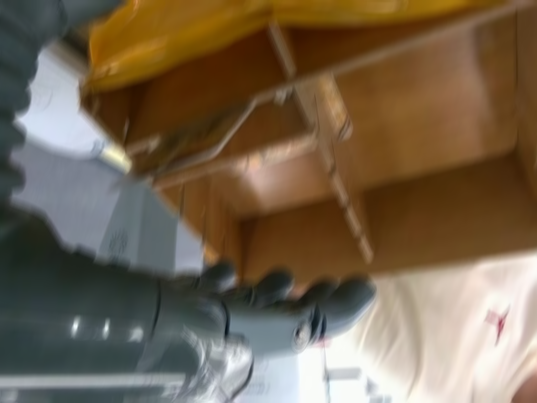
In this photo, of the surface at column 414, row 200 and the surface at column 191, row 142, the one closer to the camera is the surface at column 191, row 142.
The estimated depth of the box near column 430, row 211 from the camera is 22.9 cm.
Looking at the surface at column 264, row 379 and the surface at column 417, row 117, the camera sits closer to the surface at column 417, row 117.
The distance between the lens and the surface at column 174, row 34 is 14.8 cm.
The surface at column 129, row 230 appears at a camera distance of 129.1 cm.
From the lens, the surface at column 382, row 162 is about 23.8 cm away.
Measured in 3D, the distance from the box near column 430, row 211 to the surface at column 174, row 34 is 17.9 cm.
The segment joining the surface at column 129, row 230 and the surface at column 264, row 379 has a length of 481.3 cm.
